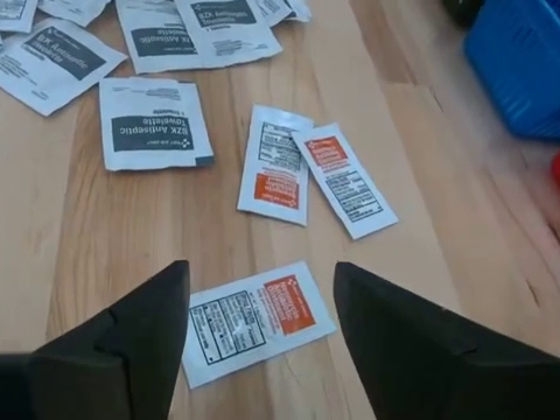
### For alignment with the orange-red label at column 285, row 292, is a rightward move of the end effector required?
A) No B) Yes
B

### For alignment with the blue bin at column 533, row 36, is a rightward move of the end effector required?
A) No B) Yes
B

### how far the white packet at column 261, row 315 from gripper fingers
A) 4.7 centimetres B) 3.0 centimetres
A

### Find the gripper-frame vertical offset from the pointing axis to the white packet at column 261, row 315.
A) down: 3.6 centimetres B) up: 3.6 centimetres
A

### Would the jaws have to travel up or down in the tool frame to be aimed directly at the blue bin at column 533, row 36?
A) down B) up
B

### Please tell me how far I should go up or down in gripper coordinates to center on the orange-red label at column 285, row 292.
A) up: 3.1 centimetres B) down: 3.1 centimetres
B

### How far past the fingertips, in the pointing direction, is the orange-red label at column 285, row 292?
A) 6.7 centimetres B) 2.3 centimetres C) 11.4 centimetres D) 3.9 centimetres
D

